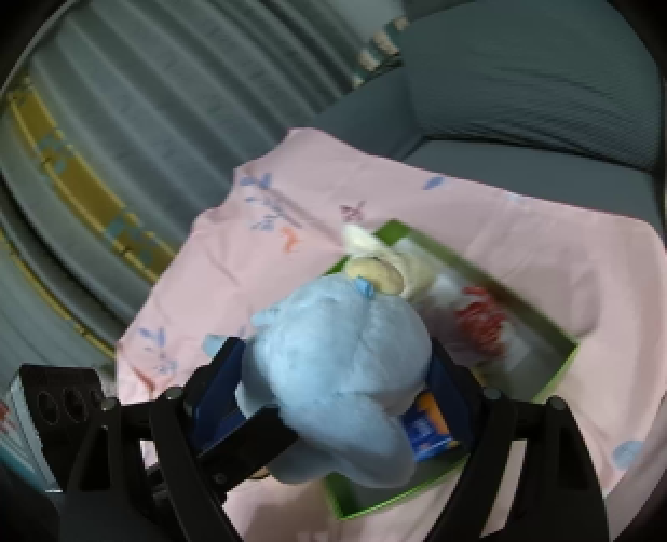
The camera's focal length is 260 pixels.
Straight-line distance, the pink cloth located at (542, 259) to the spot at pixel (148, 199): 1221 millimeters.
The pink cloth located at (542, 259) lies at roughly 222 millimeters from the camera.
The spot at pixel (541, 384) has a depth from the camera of 146 millimeters.
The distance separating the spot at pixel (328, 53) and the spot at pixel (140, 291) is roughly 1411 millimeters.
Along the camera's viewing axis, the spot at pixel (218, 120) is 825 millimeters out.
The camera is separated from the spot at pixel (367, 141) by 613 millimeters.
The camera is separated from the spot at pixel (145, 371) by 635 millimeters.
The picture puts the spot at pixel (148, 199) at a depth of 831 millimeters.
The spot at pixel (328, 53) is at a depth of 841 millimeters.
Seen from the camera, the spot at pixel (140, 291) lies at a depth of 962 millimeters.
